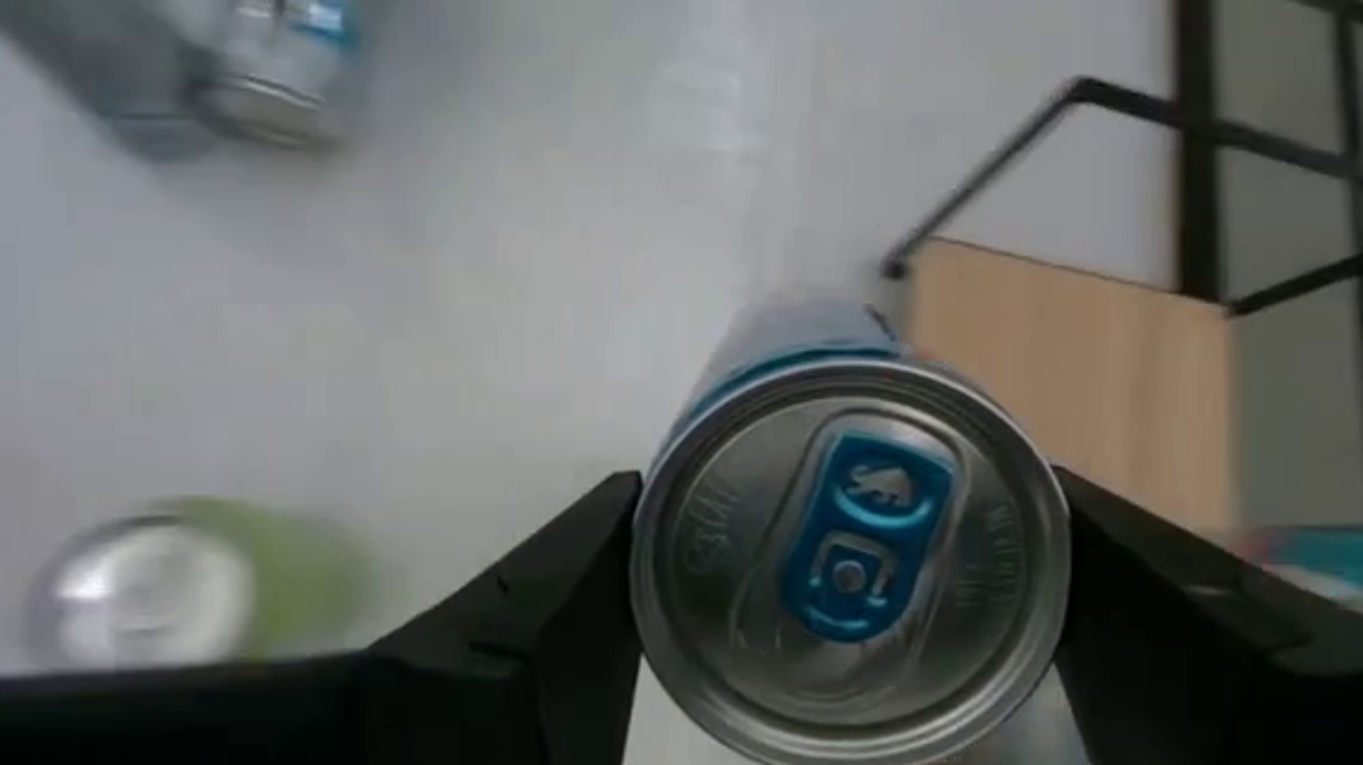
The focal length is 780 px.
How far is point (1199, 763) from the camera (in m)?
0.068
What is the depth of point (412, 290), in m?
0.388
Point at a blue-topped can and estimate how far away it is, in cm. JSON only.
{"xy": [852, 541], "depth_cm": 9.1}
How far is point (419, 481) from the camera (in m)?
0.369
